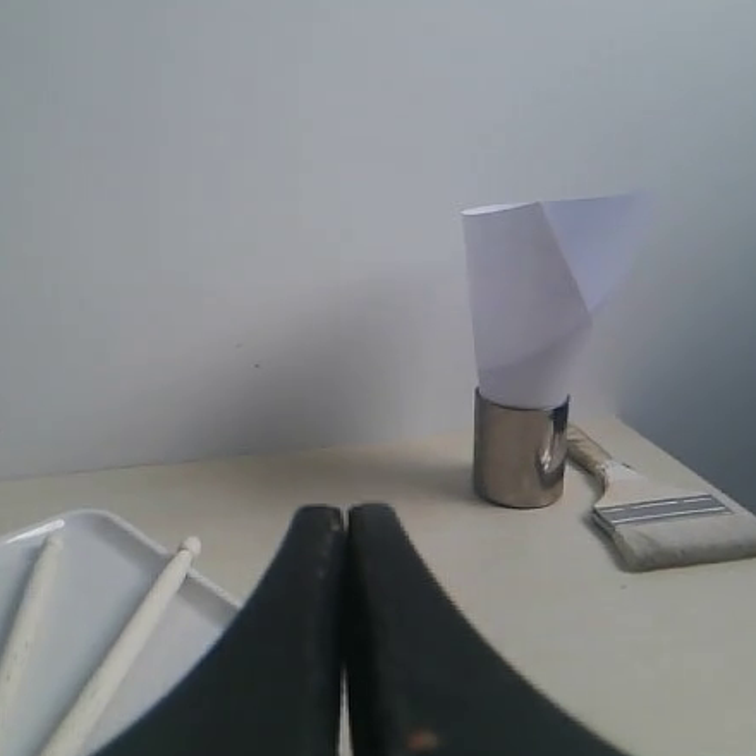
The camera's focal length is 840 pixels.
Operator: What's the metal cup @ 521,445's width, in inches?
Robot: Around 2.7 inches.
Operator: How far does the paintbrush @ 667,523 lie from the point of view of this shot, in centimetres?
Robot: Around 58.0 centimetres.
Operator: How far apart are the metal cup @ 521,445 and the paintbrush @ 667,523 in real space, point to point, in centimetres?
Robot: Around 10.8 centimetres.
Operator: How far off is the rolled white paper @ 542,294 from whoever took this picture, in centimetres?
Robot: Around 54.4 centimetres.
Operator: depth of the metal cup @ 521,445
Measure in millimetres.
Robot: Around 609 millimetres.
